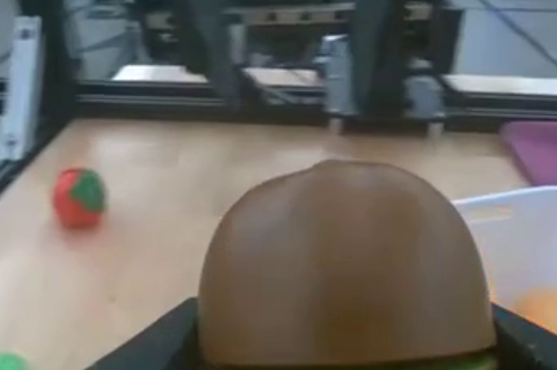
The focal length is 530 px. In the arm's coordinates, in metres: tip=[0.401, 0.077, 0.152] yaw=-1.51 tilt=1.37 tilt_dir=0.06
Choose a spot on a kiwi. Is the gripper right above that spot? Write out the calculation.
Kiwi: at (347, 347)
Spot straight below the gripper: (336, 336)
Gap right in the image ~ -0.002 m
Gap up in the image ~ -0.026 m
Image right, in the arm's axes = (cos(yaw), sin(yaw)) = (cos(-1.51), sin(-1.51)) = (0.061, -0.998)
Image up, in the arm's axes = (-sin(yaw), cos(yaw)) = (0.998, 0.061)
Move = gap right * image right + gap up * image up = -0.002 * (0.061, -0.998) + (-0.026) * (0.998, 0.061) = (-0.026, 0.000) m
Target = tip + move = (0.401, 0.077) + (-0.026, 0.000) = (0.375, 0.077) m
Distance to move = sqrt((-0.026)**2 + 0.000**2) = 0.026 m
Lined up (within 0.02 m)? 0.026 >= 0.02, so no
